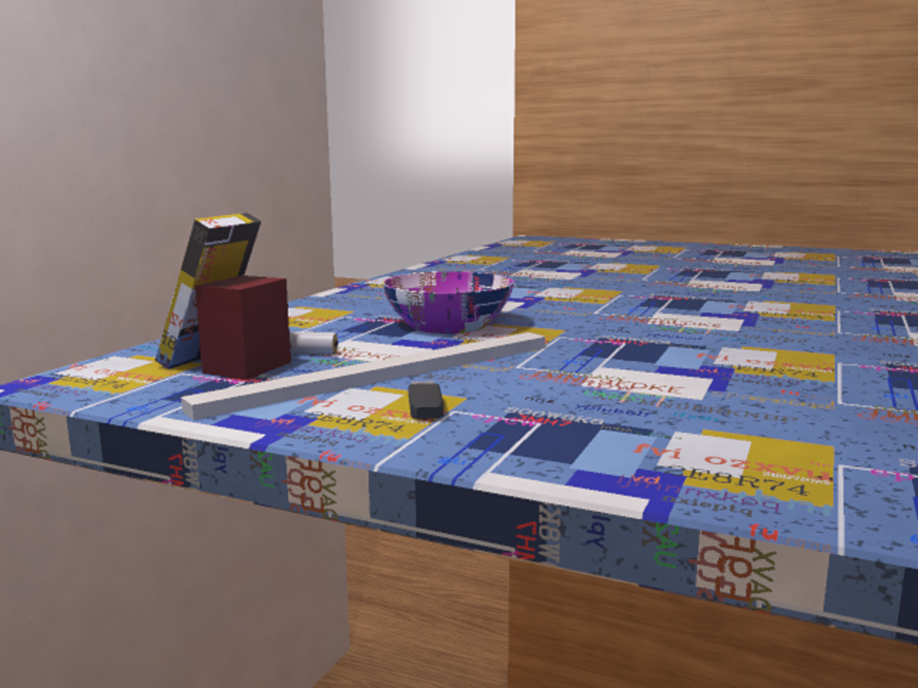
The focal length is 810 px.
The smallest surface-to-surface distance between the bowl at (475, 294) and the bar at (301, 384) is 3.8 centimeters.
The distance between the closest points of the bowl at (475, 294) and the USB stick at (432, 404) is 12.3 centimeters.
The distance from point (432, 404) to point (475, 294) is 17.5 centimeters.
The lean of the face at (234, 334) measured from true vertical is 0°.
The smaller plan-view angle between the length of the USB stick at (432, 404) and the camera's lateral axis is 84°.
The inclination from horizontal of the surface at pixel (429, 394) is 1°.
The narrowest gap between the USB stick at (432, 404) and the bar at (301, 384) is 2.9 centimeters.
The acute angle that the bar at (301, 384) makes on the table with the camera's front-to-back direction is 53°.
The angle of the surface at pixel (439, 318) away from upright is 37°.
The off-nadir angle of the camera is 76°.
